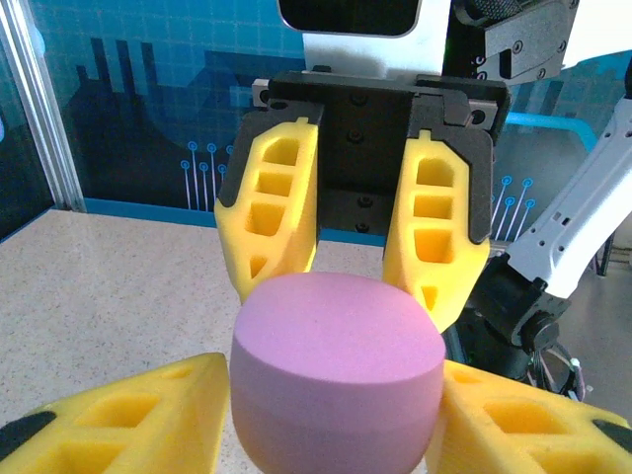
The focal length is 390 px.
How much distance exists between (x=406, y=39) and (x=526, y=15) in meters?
0.10

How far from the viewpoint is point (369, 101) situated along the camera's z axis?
0.13m

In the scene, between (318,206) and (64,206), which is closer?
(318,206)

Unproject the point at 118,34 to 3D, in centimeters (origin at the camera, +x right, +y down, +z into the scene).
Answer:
(-32.1, -32.9, 61.9)

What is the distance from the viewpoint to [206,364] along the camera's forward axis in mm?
80

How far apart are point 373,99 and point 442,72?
11.4 cm

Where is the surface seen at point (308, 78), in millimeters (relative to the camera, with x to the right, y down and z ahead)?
(-3, -55, 135)

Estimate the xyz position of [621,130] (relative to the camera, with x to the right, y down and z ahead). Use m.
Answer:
(0.278, -0.096, 0.346)

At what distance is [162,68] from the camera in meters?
0.64

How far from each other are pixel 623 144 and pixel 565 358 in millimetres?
271

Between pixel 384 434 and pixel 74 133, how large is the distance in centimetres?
84.4

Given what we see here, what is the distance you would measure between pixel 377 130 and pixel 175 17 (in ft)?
1.97

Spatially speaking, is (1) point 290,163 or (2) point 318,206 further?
(2) point 318,206

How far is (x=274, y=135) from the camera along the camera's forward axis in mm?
120

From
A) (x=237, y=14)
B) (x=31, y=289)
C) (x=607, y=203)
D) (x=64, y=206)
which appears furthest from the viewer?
(x=64, y=206)

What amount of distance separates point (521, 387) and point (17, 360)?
21.56 inches

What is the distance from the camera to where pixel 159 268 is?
604 mm

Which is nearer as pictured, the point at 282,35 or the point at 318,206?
the point at 318,206

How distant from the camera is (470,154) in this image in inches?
4.43

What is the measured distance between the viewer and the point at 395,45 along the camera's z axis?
0.14m

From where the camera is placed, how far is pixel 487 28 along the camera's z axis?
0.602ft

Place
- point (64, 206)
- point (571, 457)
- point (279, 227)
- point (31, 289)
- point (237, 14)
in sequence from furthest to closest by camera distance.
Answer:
point (64, 206), point (237, 14), point (31, 289), point (279, 227), point (571, 457)

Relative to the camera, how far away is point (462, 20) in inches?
7.47
